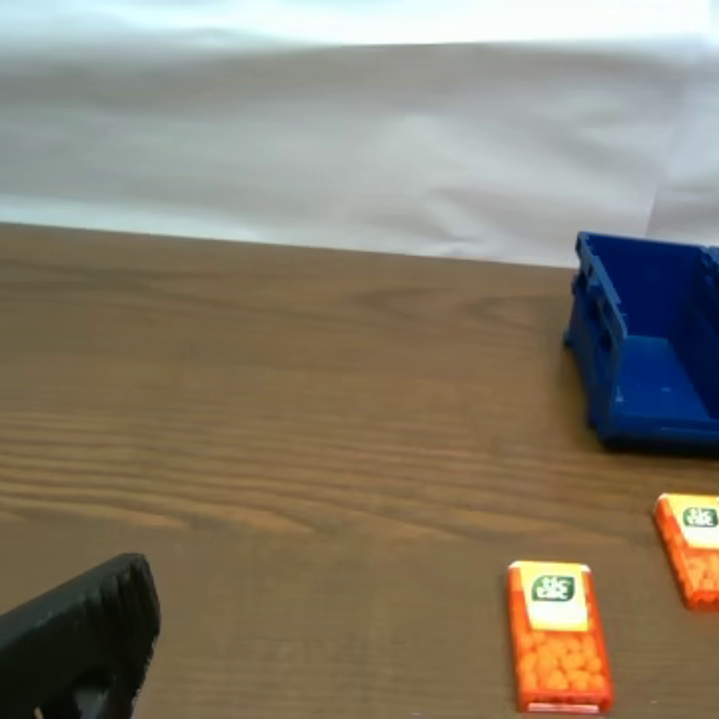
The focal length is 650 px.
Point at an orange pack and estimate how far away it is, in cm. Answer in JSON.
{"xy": [556, 626], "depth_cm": 27.4}
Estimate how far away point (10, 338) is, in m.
0.434
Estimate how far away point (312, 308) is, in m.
0.513
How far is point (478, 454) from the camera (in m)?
0.383
